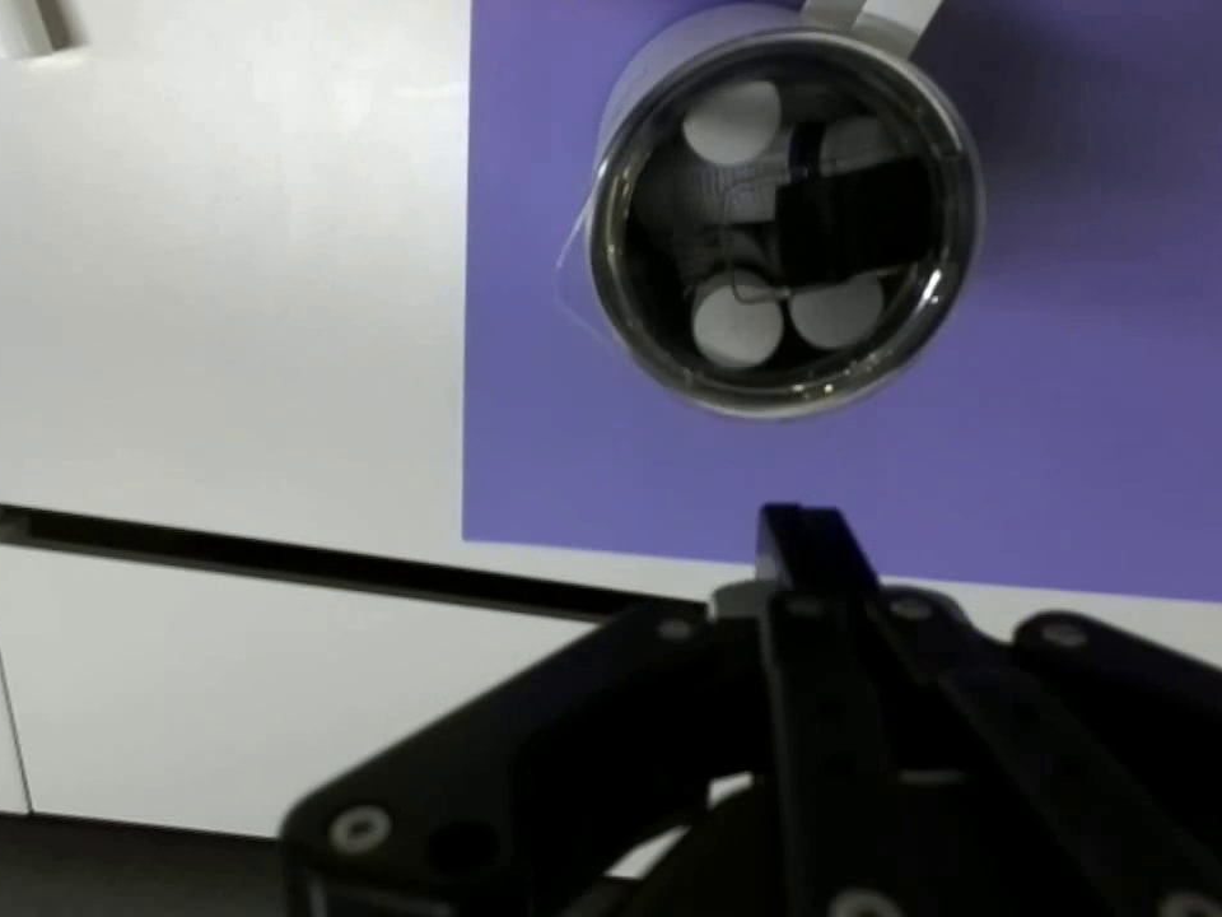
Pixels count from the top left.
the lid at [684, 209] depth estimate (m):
0.21
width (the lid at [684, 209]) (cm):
8
